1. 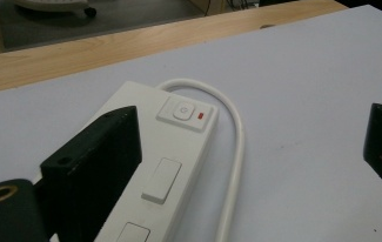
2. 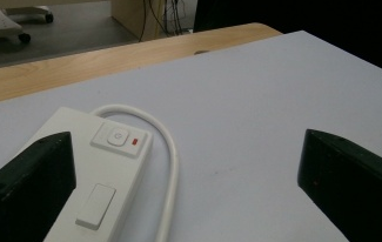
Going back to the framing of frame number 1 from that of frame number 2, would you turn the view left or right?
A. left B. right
A
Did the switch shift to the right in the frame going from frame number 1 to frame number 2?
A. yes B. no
B
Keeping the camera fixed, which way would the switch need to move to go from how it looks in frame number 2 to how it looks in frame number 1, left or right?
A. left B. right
B
